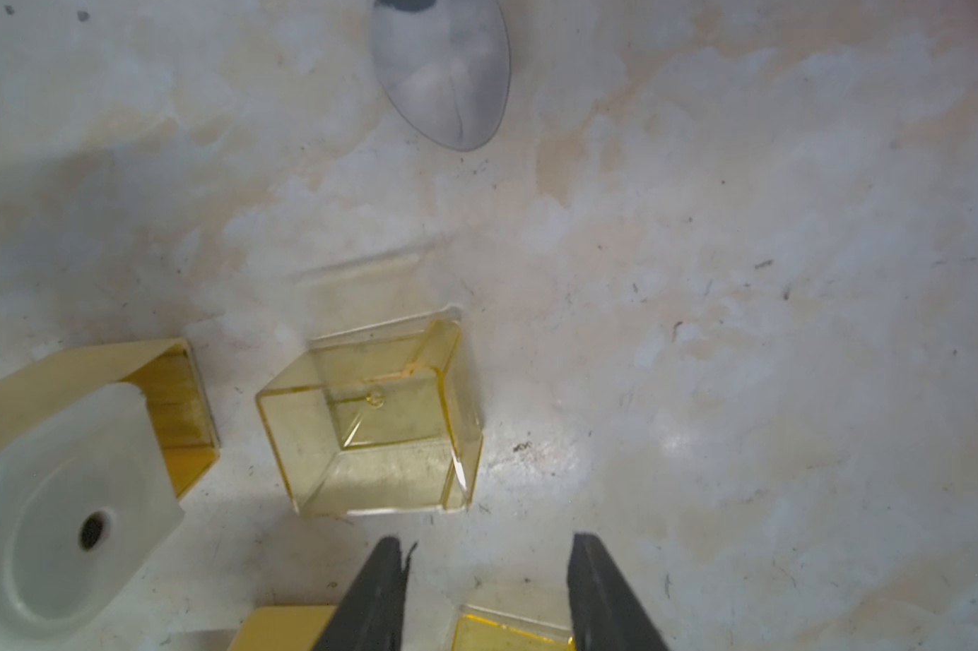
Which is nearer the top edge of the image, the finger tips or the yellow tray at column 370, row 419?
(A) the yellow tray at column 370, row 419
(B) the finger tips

A

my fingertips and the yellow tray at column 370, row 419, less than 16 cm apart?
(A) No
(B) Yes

B

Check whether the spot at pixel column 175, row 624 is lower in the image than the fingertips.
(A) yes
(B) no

A

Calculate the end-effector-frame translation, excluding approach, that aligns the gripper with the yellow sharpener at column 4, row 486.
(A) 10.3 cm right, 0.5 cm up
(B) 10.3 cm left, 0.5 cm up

B

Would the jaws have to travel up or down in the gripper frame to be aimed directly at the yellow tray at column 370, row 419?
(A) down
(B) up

A

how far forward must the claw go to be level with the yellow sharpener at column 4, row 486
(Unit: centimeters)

0.6 cm

